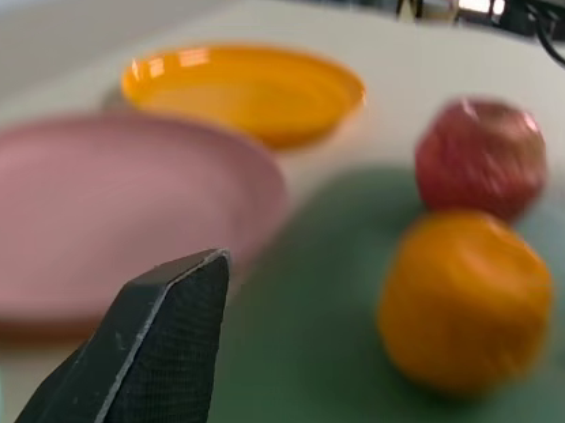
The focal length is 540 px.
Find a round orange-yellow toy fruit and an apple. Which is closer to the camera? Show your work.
Round orange-yellow toy fruit: at (466, 301), depth ≈ 18.5 cm
Apple: at (481, 151), depth ≈ 28.0 cm
Comparison: 18.5 < 28.0
Closer: round orange-yellow toy fruit
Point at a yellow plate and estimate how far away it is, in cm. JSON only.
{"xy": [287, 97], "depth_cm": 46.2}
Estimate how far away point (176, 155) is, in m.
0.343
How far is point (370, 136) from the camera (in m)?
0.420
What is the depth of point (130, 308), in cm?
7.1
